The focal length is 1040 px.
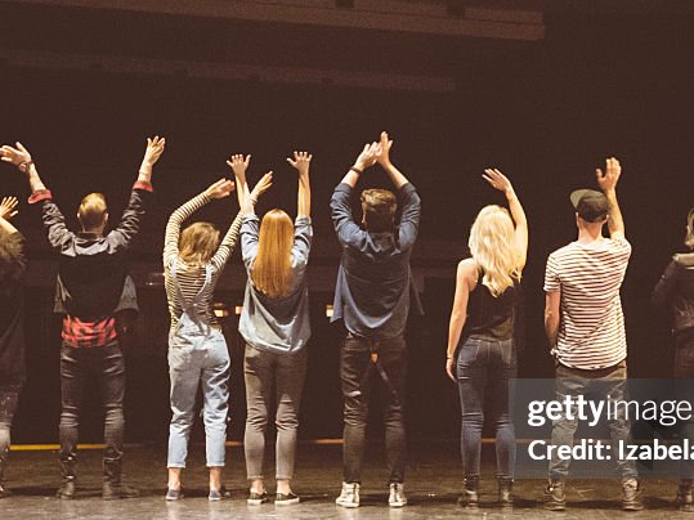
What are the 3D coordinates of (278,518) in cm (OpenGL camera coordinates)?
(-35, -135, -541)

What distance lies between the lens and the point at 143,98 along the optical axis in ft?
36.8

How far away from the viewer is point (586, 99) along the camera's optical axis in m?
9.84

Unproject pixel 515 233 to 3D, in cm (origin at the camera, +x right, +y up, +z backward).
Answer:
(93, 15, -574)

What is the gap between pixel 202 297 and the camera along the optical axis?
19.2 feet

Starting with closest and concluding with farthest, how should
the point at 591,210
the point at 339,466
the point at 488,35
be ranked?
the point at 591,210
the point at 339,466
the point at 488,35

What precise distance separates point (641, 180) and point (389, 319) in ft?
15.7

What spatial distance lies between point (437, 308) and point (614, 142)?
3200mm

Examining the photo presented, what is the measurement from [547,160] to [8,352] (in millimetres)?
5731

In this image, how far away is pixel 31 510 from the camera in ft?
18.5

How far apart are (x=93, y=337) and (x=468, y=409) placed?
214cm

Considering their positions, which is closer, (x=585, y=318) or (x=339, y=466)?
(x=585, y=318)

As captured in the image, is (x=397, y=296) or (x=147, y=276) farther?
(x=147, y=276)

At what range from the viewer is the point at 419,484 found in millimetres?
6635

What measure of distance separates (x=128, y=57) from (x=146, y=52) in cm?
47

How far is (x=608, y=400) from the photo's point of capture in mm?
5664

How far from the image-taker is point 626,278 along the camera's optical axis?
9.45 meters

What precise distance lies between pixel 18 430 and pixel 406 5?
5678 mm

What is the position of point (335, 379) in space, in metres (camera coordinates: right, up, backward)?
(-0.13, -1.39, -12.11)

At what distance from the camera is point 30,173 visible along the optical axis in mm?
6062

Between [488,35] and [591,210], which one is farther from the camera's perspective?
[488,35]

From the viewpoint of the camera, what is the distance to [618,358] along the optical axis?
5.65m

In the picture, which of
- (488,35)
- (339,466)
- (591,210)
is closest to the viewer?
(591,210)
